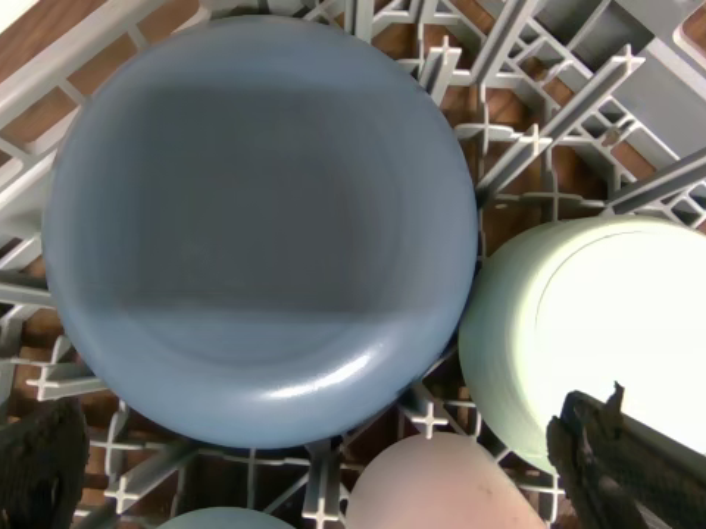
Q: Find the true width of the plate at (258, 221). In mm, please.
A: Roughly 173 mm.
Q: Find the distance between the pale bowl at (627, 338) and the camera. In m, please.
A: Roughly 0.173 m.
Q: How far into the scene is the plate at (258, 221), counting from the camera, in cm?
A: Roughly 18.0 cm.
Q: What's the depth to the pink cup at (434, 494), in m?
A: Roughly 0.177 m.
